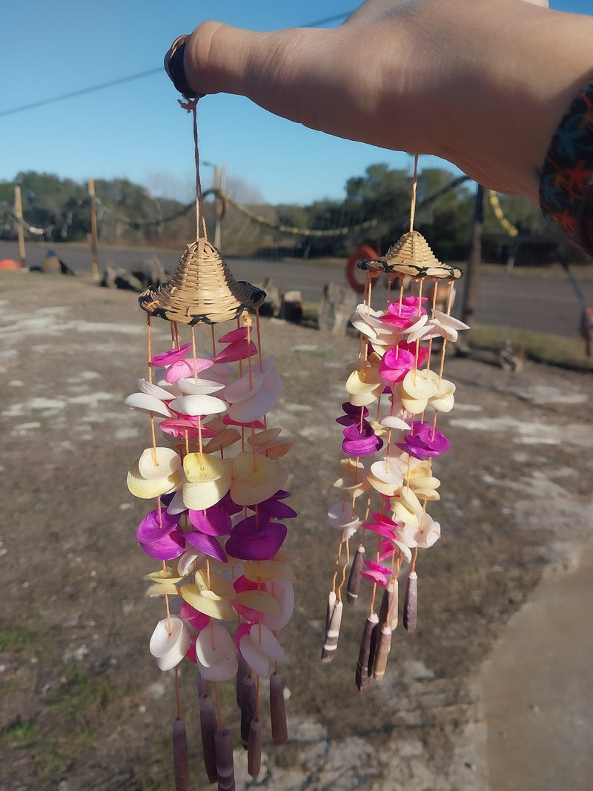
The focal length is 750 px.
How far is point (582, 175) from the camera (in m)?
0.212
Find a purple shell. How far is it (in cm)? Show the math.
Position in the image: (256, 539)
Opposite edges: (224, 546), (286, 531)
Apparent size = sqrt((286 - 224)**2 + (546 - 531)**2) = 64 px
Physical size ~ 2.4 cm
Distance = focal length * physical size / apparent size = 750 * 2.4 / 64 = 28.1 cm
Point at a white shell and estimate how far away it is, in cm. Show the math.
Position in the image: (216, 653)
Opposite edges: (210, 622), (222, 680)
Apparent size = sqrt((222 - 210)**2 + (680 - 622)**2) = 59 px
Physical size ~ 2.3 cm
Distance = focal length * physical size / apparent size = 750 * 2.3 / 59 = 29.2 cm
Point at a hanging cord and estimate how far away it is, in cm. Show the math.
Position in the image: (198, 181)
Opposite edges: (191, 99), (202, 248)
Apparent size = sqrt((202 - 191)**2 + (248 - 99)**2) = 149 px
Physical size ~ 5.6 cm
Distance = focal length * physical size / apparent size = 750 * 5.6 / 149 = 28.2 cm
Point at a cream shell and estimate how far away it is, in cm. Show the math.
Position in the image: (150, 485)
Opposite edges: (127, 482), (178, 485)
Apparent size = sqrt((178 - 127)**2 + (485 - 482)**2) = 51 px
Physical size ~ 1.9 cm
Distance = focal length * physical size / apparent size = 750 * 1.9 / 51 = 27.9 cm
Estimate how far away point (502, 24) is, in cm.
22.5
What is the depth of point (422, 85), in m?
0.236
